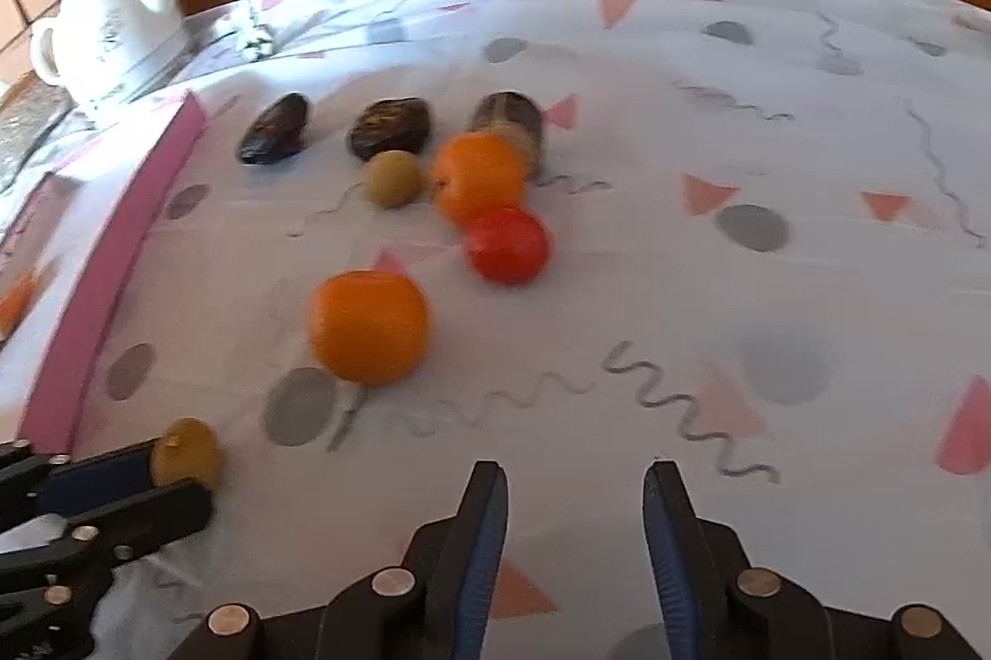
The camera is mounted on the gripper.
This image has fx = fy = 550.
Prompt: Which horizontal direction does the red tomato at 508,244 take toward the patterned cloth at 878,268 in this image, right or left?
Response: right

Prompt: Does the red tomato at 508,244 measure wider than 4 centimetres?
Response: no

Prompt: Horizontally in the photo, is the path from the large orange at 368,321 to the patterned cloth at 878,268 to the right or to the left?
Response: right

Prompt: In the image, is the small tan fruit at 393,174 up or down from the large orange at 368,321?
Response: up

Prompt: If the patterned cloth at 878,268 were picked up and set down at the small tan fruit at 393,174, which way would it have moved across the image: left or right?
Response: left

